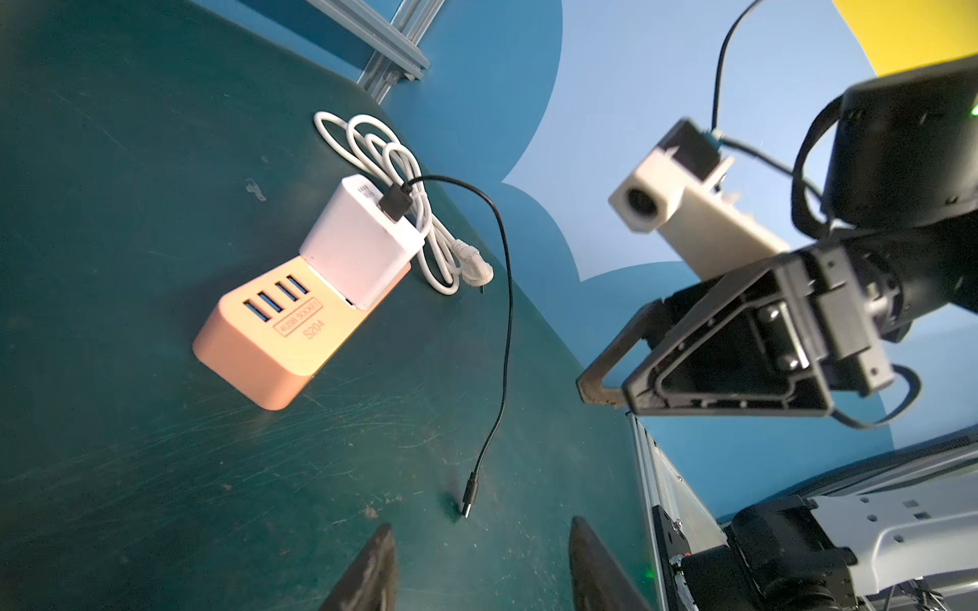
- TCP lateral offset to the orange strip near (275, 339): left by 91 millimeters
- TCP centering move for the white charger near (359, 243): left by 66 millimeters; up by 44 millimeters
- forward reach from fingertips to the orange strip near (275, 339): 70 millimeters
